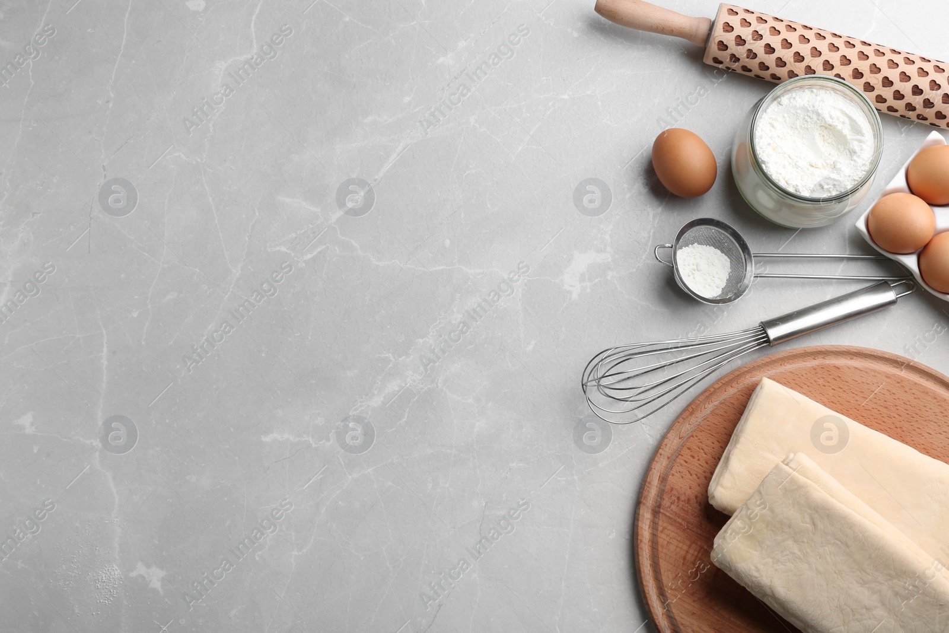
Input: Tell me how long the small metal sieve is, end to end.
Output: close to 200 mm
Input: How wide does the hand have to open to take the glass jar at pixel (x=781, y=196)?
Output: It measures about 105 mm.
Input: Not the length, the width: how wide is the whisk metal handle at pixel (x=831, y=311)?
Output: It measures about 20 mm.
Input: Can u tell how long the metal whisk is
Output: It's 272 mm long.
